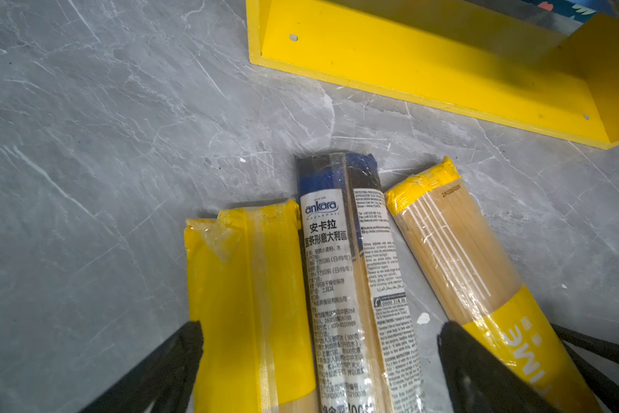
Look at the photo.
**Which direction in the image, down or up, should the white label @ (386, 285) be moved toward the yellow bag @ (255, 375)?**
Down

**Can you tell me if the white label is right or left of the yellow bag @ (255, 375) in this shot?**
Right

